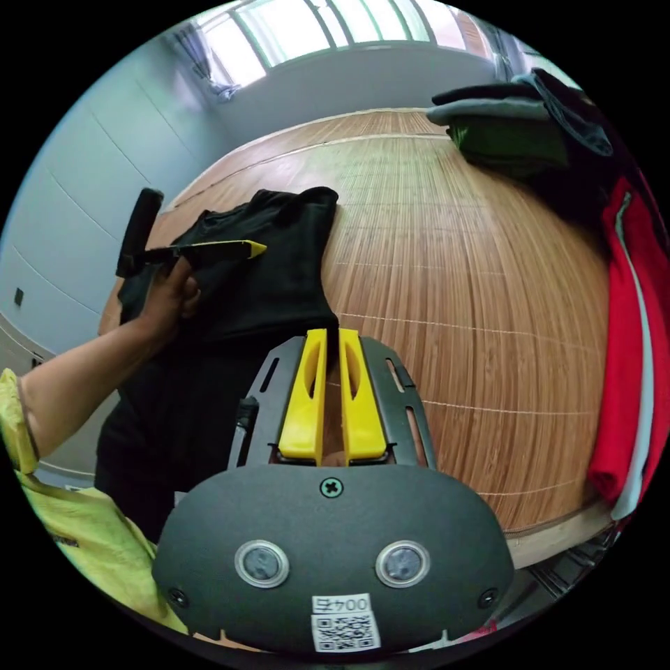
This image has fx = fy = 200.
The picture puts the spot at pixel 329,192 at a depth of 405 millimeters.
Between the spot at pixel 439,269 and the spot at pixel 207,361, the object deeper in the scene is the spot at pixel 207,361.
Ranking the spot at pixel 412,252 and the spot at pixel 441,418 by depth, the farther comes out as the spot at pixel 412,252.
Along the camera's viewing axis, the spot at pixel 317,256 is 346 millimeters out.
